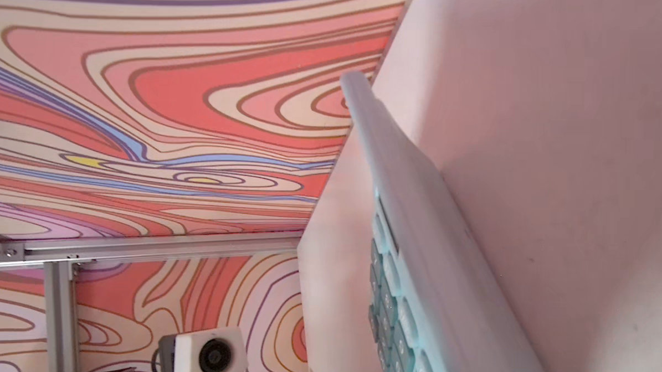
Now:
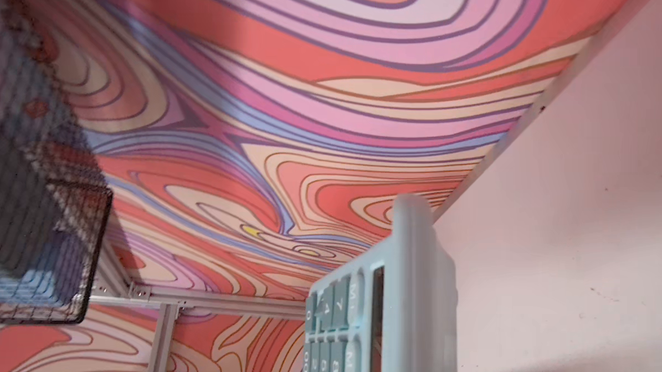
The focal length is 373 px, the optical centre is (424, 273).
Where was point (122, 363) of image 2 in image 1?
[16, 342]
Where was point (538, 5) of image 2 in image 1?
out of view
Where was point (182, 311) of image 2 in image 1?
[79, 267]
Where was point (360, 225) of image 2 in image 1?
[247, 134]
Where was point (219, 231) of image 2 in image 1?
[39, 168]
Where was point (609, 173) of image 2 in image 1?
out of view
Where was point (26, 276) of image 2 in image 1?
out of view
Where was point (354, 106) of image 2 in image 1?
out of view
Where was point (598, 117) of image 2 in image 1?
out of view
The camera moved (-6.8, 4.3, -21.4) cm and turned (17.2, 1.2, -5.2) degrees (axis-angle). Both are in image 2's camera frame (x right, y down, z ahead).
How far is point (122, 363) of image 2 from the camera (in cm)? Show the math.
Same point in image 1: (16, 342)
Lens distortion: small
Corrected for the turn = (16, 342) rotated by (-17.2, -1.2, 5.2) degrees = (-52, 427)
Parallax in x = -52 - 122 = -174 px
Pixels from centre = -52 - 424 = -476 px
Depth = (focal length × move right - pixels from centre × move ahead) / parallax = (373 × (-6.8) - (-476) × (-21.4)) / (-174) = (-2536.4 - 10186.4) / (-174) = -12722.8 / (-174) = 73.1 cm
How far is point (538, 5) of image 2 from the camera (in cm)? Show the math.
Same point in image 1: out of view, so can't triangulate
Depth ≈ 30.1 cm
